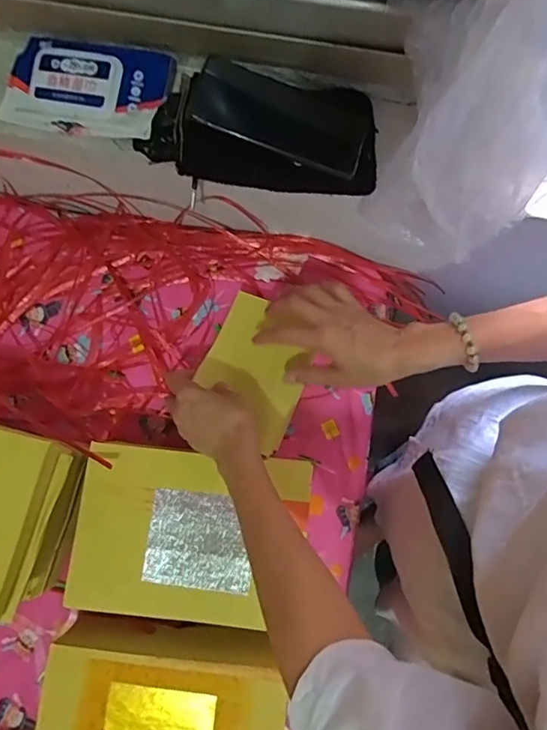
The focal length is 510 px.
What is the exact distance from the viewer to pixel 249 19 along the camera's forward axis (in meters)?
0.47

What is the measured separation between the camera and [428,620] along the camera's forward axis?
0.43 m

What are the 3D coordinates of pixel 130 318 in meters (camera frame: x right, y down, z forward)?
(-0.174, -0.057, 0.612)

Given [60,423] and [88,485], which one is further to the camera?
[60,423]

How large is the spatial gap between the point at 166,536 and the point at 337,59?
0.49 m

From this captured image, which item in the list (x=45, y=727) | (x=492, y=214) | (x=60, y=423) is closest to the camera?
(x=492, y=214)

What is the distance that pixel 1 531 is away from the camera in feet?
1.41

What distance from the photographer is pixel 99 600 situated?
476 millimetres

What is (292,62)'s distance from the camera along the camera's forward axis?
0.51m

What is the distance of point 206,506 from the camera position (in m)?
0.51

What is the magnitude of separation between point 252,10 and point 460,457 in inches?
17.60

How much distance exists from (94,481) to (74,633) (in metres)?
0.15

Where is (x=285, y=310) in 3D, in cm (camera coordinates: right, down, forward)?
(1.2, -5.5, 51.4)

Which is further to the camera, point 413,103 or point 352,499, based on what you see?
point 352,499

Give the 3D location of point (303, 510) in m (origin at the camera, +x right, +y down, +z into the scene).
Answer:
(0.030, 0.143, 0.495)

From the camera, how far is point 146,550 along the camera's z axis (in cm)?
49.5

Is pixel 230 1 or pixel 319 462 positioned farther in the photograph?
pixel 319 462

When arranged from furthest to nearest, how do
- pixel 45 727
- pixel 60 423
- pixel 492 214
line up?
pixel 60 423, pixel 45 727, pixel 492 214

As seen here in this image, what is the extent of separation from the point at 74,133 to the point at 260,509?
42.0 cm

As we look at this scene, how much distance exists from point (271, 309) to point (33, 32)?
383 millimetres

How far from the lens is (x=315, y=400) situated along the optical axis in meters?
0.61

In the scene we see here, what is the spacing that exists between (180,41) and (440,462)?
484mm

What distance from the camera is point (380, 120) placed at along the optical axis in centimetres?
55.5
